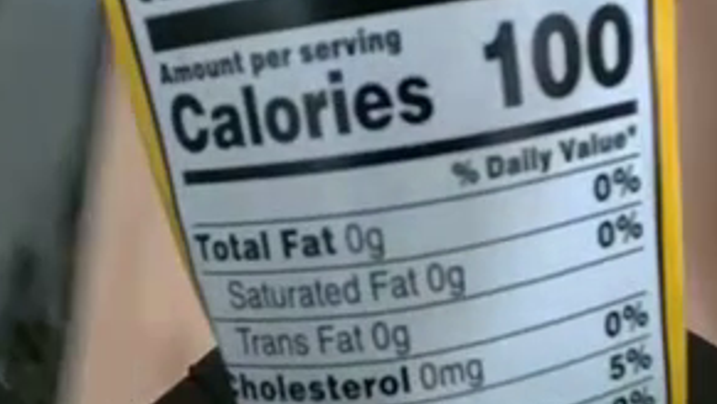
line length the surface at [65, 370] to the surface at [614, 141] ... 51.2 centimeters
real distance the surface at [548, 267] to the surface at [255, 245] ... 2.0 centimeters
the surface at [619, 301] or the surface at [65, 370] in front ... the surface at [619, 301]
